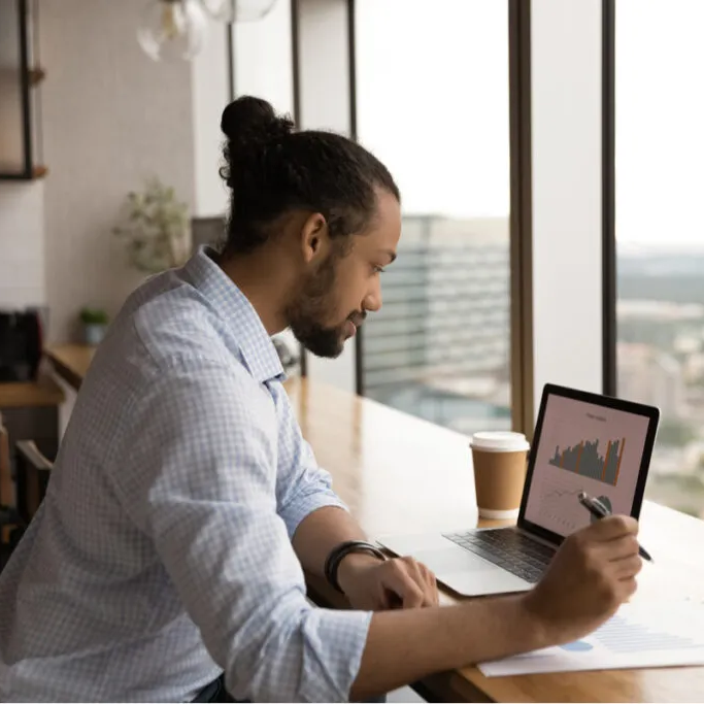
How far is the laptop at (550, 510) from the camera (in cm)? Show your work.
Endpoints: (447, 592), (642, 403)
Physical size ≈ 38.0 cm
Apparent size = √((642 − 447)² + (592 − 403)²) = 272 px
Focal length ≈ 1090 px
Depth = focal length × physical size ÷ apparent size = 1090 × 38.0 ÷ 272 = 152.3 cm
